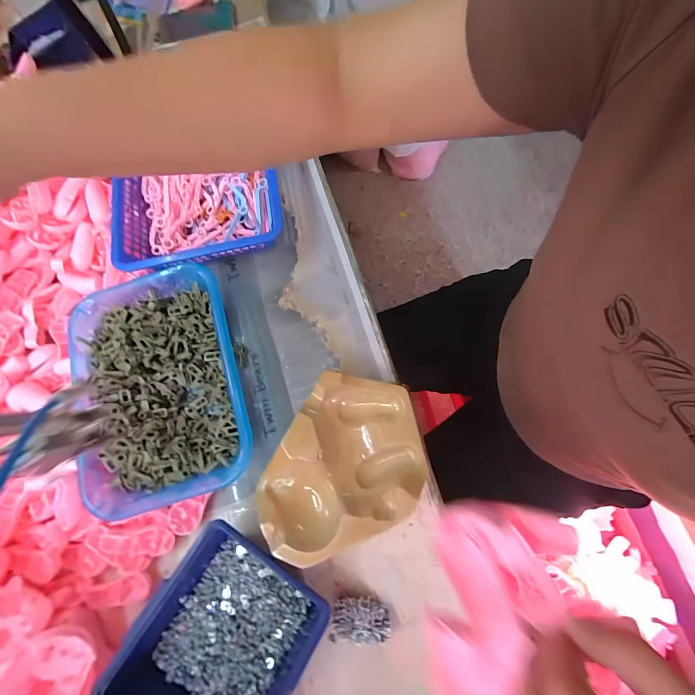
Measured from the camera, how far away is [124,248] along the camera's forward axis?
1.332ft

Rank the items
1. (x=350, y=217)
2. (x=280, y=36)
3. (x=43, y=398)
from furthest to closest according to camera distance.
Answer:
(x=350, y=217), (x=43, y=398), (x=280, y=36)

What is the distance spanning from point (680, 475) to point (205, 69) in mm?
391

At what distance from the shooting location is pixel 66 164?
187 millimetres

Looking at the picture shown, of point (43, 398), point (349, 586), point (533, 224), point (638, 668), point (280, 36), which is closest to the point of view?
point (638, 668)

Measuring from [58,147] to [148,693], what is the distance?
42.9 centimetres

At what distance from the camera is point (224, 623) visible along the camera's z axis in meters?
0.32

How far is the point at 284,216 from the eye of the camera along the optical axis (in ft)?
1.50

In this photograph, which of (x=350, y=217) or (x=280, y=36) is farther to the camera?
(x=350, y=217)

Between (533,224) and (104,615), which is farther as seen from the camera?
(533,224)

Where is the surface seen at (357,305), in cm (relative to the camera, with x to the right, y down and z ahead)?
(1.3, -5.4, 41.4)

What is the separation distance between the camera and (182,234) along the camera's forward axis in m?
0.44

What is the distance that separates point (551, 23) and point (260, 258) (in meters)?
0.36

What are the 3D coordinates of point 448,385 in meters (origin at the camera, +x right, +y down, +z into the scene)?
(0.178, 0.067, 0.572)

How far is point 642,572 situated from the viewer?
700 mm

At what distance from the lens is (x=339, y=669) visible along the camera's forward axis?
13.10 inches

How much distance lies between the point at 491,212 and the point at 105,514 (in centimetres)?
127.3

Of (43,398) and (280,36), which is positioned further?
(43,398)

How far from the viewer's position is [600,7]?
154 millimetres

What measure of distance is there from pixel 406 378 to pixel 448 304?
0.15 m

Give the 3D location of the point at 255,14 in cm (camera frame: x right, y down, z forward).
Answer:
(-16.3, -58.7, 57.0)

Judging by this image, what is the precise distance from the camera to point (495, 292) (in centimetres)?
55.2

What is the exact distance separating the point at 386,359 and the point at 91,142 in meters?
0.31
